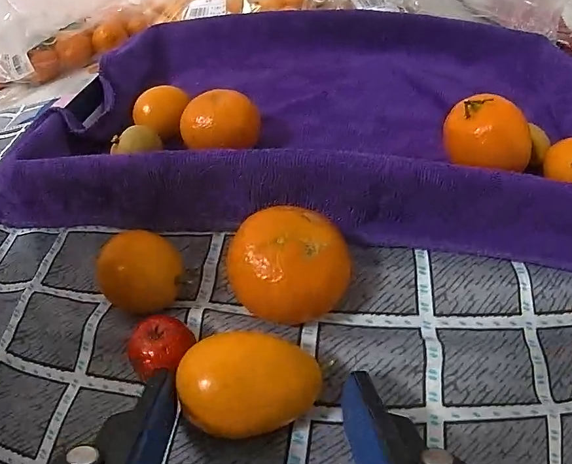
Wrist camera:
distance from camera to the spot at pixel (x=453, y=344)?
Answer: Looks like 12.6 centimetres.
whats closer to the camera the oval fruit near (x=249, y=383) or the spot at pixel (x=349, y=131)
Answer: The oval fruit near (x=249, y=383) is closer.
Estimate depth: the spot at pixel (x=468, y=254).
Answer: About 15.2 centimetres.
